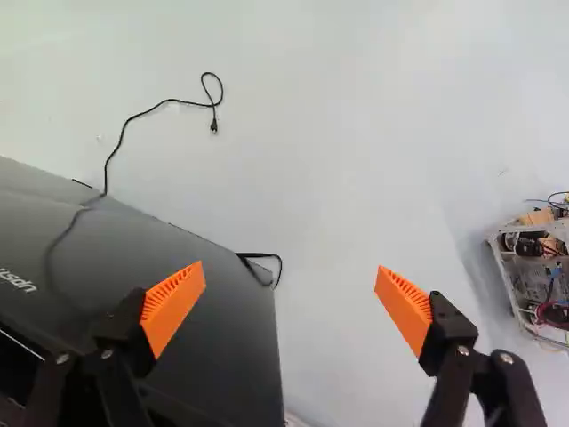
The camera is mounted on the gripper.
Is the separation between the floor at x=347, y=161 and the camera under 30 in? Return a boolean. false
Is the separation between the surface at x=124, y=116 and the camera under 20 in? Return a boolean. false
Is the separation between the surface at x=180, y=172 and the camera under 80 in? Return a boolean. true
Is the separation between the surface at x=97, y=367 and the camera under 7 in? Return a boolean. true
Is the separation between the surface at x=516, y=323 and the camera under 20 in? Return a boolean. false
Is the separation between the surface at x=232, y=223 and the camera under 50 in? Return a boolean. true
